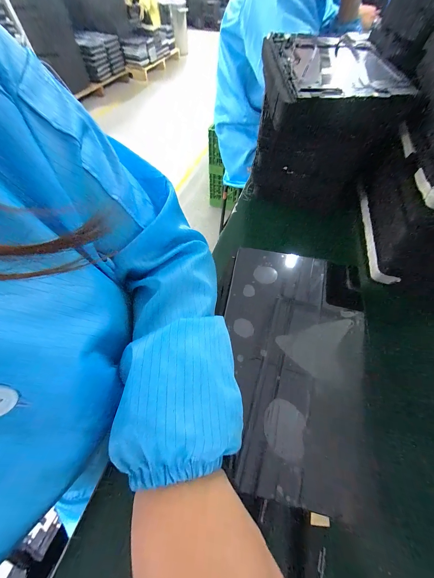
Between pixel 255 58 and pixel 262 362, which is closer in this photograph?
pixel 262 362

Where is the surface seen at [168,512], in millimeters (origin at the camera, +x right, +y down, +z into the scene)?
(-29, 136, 133)

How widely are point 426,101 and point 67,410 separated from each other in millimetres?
452

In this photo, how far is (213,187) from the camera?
141.5 cm

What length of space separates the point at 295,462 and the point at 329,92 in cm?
37.4

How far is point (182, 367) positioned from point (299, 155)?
34.8 centimetres

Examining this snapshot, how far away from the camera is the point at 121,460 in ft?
0.438

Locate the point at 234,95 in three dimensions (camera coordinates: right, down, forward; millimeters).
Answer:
(56, -632, 711)

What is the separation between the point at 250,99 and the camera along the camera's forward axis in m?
0.684

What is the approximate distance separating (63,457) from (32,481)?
1.6 cm

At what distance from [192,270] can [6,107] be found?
0.483 ft

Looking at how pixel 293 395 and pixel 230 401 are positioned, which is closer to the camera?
pixel 230 401

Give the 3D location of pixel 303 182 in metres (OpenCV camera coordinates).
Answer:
(0.141, -0.172, 0.353)

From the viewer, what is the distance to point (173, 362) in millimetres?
147

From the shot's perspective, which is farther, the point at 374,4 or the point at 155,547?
the point at 374,4

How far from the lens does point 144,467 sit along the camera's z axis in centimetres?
12.8

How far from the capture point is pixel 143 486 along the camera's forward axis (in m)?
0.126

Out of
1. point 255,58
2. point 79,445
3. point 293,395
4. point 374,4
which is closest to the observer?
point 79,445

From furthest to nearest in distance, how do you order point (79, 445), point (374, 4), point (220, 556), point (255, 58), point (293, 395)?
point (374, 4)
point (255, 58)
point (293, 395)
point (79, 445)
point (220, 556)

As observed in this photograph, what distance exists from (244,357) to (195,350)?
0.077 metres

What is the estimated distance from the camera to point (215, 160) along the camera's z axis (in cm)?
125.6

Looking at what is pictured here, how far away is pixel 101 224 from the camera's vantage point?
170 mm

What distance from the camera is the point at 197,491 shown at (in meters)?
0.140
